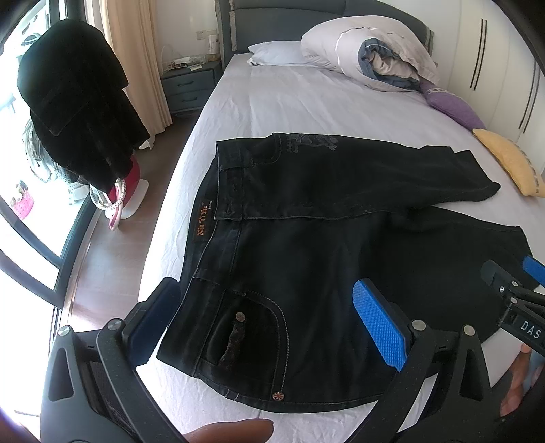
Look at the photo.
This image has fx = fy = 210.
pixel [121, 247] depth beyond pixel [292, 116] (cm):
50
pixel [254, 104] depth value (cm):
62
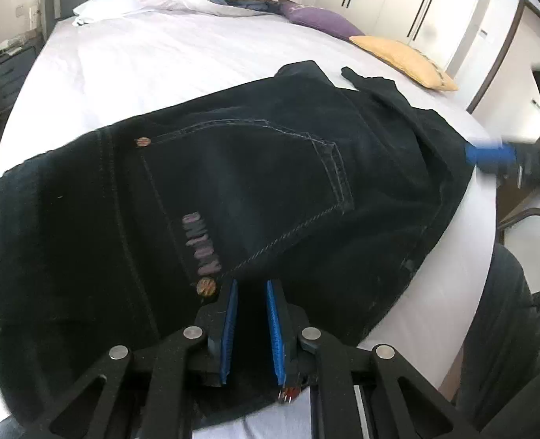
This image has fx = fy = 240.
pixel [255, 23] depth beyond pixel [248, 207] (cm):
57
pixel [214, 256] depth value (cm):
13
